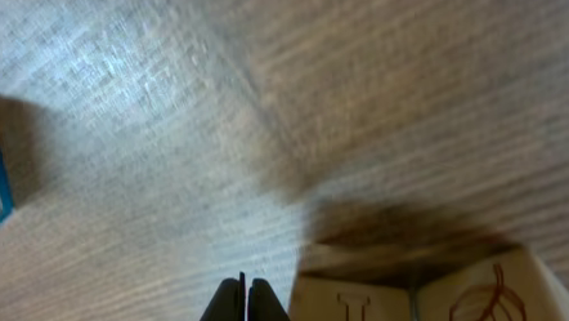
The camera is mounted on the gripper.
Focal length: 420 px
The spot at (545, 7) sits 0.07 m from the camera.
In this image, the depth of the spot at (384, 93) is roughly 0.09 m.
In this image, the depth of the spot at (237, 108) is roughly 0.09 m.
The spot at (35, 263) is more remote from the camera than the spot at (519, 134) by 0.05 m.
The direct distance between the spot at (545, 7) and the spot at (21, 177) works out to 0.13 m.
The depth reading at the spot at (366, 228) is 0.10 m.
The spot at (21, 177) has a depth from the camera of 0.12 m.
